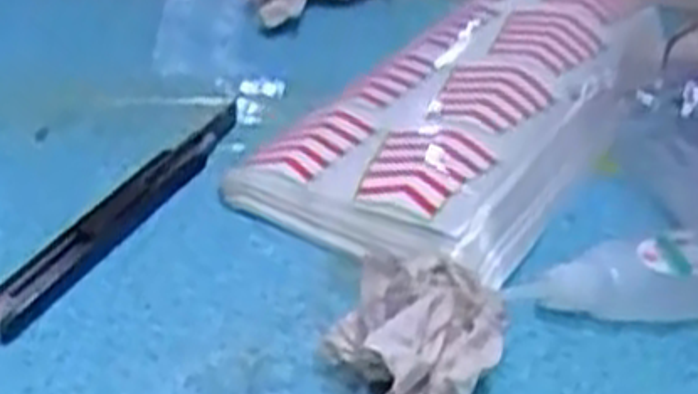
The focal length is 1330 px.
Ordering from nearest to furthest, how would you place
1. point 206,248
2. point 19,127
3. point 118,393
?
1. point 118,393
2. point 206,248
3. point 19,127

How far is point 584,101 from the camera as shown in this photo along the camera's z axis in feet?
1.65

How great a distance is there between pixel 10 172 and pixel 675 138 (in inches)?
9.67

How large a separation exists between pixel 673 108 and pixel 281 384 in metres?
0.22

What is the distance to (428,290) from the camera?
0.38 metres

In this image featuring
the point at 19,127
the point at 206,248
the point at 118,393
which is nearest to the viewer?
the point at 118,393

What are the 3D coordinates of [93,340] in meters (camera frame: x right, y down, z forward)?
(-0.080, 0.045, 0.413)

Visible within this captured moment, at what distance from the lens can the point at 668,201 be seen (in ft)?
1.61

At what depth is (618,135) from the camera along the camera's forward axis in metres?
0.50

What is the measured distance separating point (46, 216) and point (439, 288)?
0.15 m

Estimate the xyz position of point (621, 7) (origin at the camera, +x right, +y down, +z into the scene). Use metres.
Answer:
(0.111, -0.077, 0.552)

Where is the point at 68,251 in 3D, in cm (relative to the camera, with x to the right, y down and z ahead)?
(-9.2, 1.8, 43.1)

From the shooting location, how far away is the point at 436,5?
61.1 centimetres

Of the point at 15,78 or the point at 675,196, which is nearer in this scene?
the point at 675,196

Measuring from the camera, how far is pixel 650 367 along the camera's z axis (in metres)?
0.43

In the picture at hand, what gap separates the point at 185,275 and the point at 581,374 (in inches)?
5.17

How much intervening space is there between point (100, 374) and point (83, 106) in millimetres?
153

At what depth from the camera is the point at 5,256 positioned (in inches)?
17.03

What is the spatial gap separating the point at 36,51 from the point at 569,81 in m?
0.23

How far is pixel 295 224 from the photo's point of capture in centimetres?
46.2

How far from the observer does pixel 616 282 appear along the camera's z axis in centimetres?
43.4

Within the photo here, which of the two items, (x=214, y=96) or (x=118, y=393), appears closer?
(x=118, y=393)

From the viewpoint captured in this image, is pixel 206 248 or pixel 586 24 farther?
pixel 586 24
